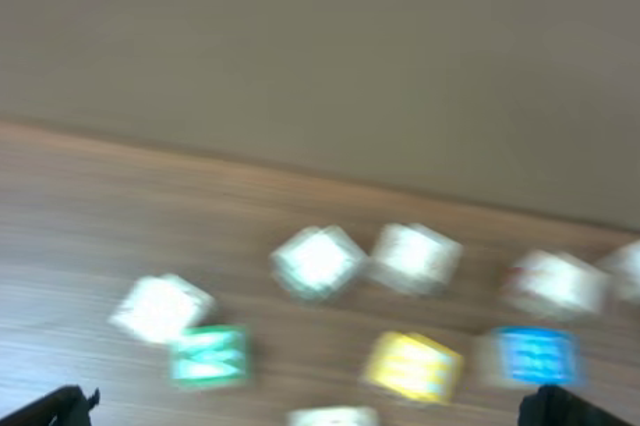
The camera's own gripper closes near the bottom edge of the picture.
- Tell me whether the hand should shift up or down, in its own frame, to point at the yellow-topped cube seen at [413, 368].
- Move down.
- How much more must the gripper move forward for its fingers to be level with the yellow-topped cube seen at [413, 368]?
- About 5.1 in.
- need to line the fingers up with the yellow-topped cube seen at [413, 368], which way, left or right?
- Hmm, right.
